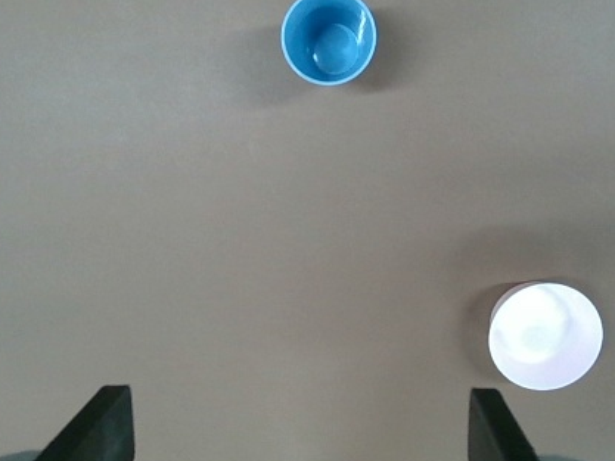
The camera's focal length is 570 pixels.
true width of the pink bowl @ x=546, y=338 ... 12.6 cm
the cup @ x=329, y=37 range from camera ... 59.1 cm
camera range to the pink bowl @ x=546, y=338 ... 63.1 cm
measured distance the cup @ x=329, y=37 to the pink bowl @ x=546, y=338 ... 40.2 cm
